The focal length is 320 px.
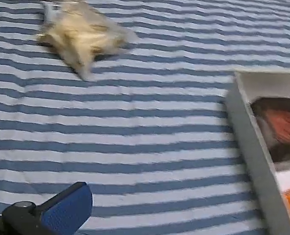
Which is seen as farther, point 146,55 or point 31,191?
point 146,55

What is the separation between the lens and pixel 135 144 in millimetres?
312

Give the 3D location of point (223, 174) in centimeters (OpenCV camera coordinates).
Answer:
(7.9, 5.9, 31.1)

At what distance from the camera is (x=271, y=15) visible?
510 millimetres

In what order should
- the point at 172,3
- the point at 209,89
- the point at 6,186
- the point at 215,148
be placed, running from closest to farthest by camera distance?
the point at 6,186, the point at 215,148, the point at 209,89, the point at 172,3

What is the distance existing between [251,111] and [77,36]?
21.4cm

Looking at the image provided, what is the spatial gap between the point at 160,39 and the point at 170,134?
150 millimetres

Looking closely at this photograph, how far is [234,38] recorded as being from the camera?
17.74 inches

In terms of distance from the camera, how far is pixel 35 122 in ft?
0.98

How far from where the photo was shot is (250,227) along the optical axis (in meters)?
0.28

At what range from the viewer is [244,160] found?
328mm

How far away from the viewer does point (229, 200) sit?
0.965ft

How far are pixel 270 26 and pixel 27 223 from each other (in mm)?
505

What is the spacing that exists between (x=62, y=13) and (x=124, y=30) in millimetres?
82

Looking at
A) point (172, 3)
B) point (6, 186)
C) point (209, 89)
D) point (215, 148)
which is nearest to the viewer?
point (6, 186)

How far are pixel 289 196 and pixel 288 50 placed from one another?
268 millimetres

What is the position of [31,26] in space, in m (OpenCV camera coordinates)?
(-0.152, -0.117, 0.382)

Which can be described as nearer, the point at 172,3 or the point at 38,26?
the point at 38,26

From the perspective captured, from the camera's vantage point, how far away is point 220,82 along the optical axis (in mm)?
393

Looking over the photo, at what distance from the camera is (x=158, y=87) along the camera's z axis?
36.4 cm

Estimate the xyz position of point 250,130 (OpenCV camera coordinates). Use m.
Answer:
(0.106, 0.013, 0.306)

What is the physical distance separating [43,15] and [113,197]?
26.7 cm
